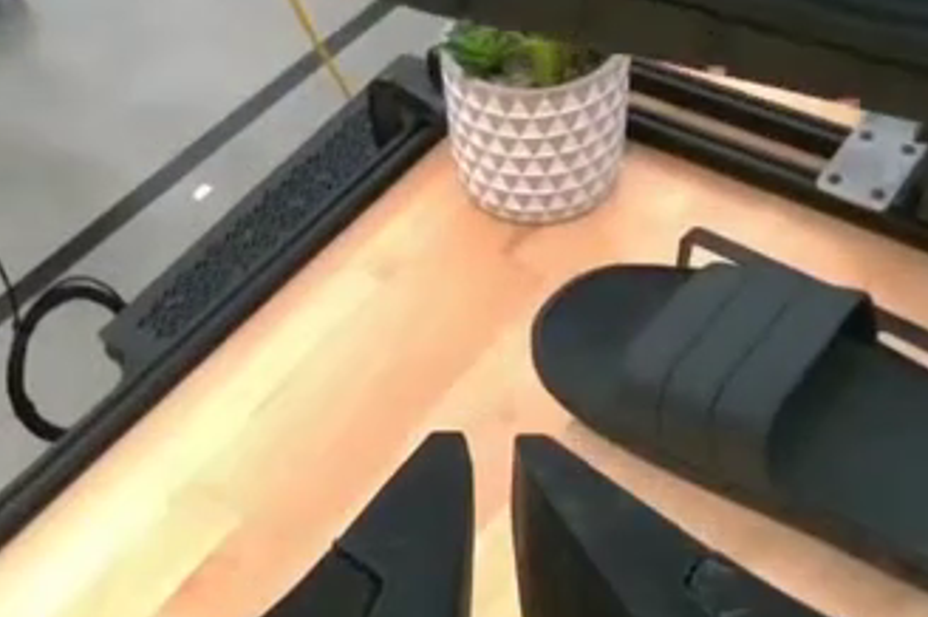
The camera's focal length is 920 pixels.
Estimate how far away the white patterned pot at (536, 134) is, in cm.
66.9
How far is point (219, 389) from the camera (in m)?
0.633
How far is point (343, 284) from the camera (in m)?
0.681
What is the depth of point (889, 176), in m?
0.649
